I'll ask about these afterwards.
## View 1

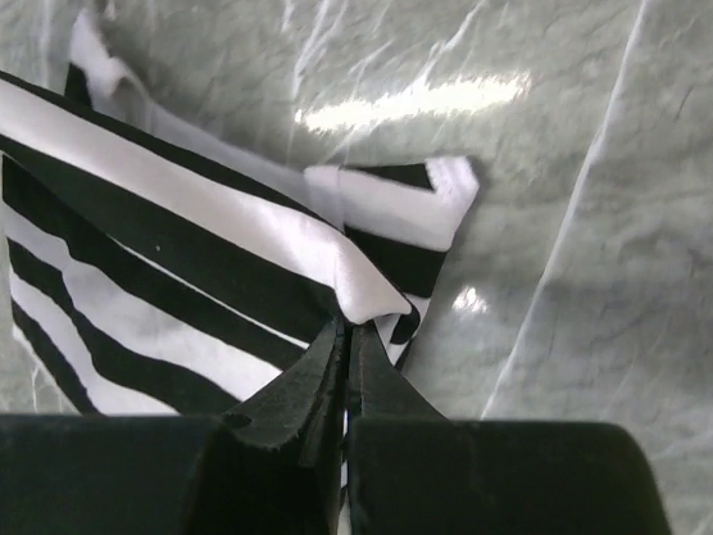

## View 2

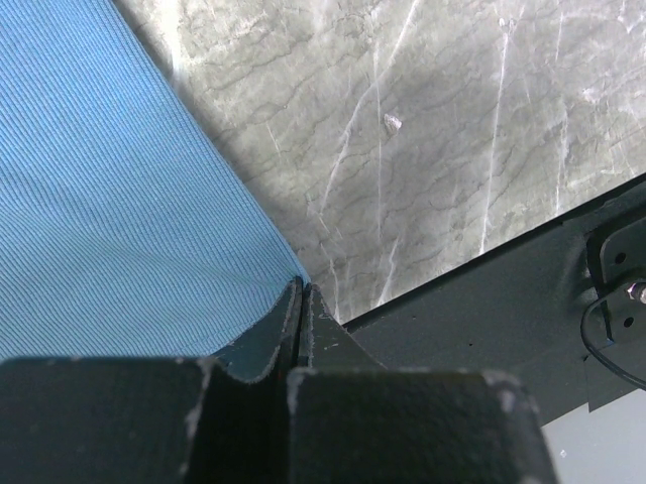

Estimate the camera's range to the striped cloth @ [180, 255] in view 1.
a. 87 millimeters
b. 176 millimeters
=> b.
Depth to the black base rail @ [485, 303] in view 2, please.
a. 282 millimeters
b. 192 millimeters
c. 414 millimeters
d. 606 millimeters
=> b.
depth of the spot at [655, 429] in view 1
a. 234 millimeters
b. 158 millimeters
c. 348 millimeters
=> b.
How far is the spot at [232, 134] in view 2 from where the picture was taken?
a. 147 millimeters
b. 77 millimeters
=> a.
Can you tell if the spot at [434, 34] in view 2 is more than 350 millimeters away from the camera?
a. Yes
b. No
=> b.
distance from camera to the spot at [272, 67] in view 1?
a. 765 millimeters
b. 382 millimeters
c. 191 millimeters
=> c.
